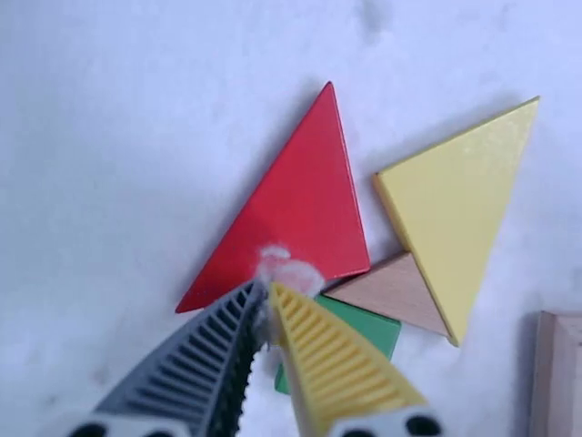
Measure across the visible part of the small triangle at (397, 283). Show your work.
True span ≈ 2.3 cm
Edges: (386, 316), (408, 252)
Span in pixels = √((408 − 386)² + (316 − 252)²) = 68 px
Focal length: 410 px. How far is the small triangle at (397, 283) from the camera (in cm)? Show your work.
Depth = focal length × true span ÷ span in pixels = 410 × 2.3 ÷ 68 = 13.9 cm
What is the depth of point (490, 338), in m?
0.153
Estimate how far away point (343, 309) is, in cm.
14.0
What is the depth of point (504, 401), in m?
0.153
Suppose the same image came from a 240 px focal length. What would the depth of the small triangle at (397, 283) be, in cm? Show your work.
Depth = focal length × true span ÷ span in pixels = 240 × 2.3 ÷ 68 = 8.1 cm
